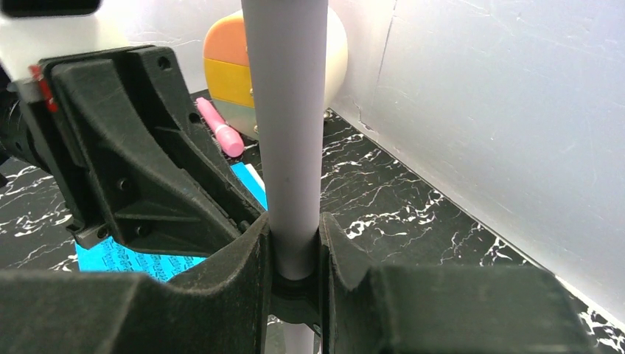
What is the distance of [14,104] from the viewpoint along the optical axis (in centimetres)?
17.9

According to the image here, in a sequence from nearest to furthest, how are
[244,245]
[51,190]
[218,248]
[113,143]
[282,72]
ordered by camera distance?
[282,72] → [244,245] → [113,143] → [218,248] → [51,190]

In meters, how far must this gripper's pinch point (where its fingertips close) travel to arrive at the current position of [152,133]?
0.09

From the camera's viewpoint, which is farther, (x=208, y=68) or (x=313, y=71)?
(x=208, y=68)

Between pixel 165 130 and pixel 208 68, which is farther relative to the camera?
pixel 208 68

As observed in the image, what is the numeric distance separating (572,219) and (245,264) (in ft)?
1.68

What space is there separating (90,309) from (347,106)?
29.25 inches

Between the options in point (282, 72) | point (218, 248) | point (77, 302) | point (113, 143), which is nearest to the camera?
point (77, 302)

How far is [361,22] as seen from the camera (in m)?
0.62

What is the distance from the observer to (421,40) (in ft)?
1.73

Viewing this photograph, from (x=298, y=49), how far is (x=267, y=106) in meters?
0.02

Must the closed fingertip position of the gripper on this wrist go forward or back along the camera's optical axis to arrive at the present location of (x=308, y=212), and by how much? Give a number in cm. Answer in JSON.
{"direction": "back", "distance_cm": 4.1}

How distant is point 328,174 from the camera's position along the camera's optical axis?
60.8 centimetres

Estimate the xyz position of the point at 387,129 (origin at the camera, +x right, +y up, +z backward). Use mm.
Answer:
(155, 106, -666)

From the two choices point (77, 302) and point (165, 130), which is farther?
point (165, 130)

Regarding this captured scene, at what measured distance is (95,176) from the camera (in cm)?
15.1

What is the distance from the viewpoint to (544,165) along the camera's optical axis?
0.44m

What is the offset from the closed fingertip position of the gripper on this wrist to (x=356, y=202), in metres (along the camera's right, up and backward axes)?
(0.083, -0.021, -0.409)

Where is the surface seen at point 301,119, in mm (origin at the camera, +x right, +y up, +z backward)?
(-3, 16, -85)

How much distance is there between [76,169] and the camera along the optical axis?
159mm

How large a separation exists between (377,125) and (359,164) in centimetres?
11.1

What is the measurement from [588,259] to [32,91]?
0.60 m

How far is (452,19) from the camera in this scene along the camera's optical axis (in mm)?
475

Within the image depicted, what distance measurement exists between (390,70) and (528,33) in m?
0.24

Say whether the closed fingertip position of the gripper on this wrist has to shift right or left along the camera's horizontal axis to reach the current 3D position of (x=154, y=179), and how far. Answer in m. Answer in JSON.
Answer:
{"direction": "left", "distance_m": 0.066}

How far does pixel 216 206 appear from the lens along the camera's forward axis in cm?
16.3

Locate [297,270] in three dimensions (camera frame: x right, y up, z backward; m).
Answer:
(-0.006, -0.035, -0.125)
